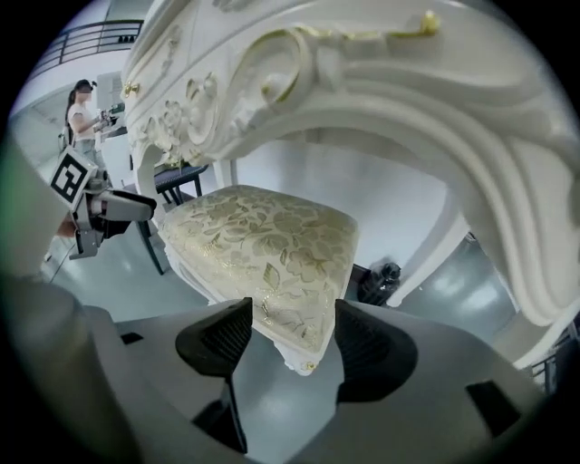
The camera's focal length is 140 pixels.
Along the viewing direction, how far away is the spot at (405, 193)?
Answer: ~335 mm.
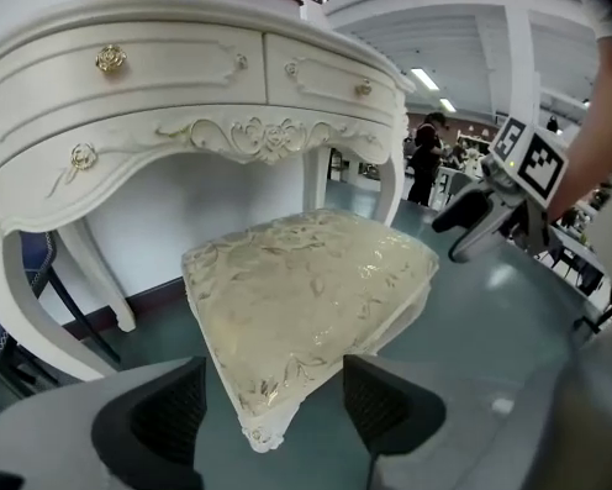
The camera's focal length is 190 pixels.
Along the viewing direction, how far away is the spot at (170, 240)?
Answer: ~560 mm.
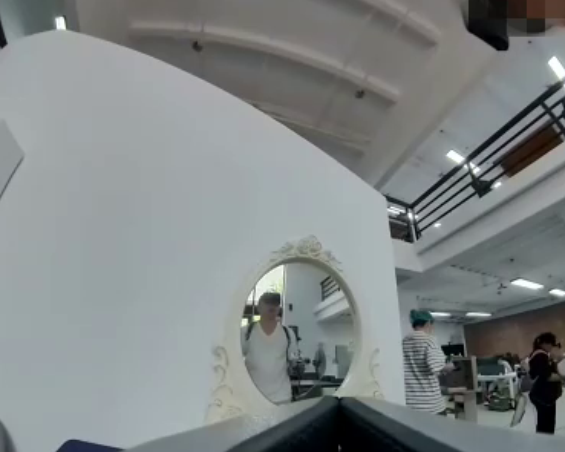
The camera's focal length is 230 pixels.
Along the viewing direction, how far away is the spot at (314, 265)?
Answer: ~920 mm.
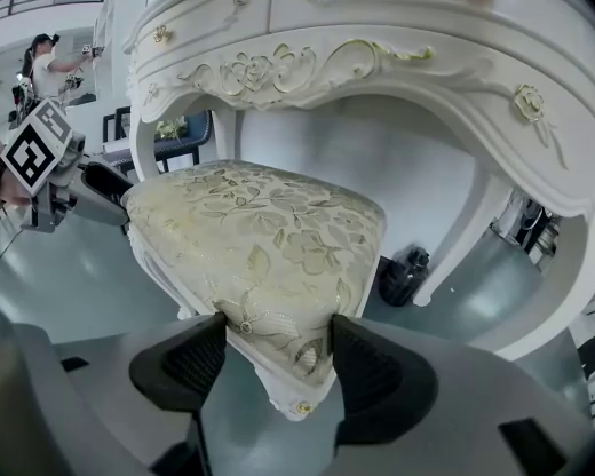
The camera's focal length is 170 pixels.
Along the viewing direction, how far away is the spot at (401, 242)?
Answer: ~582 mm.
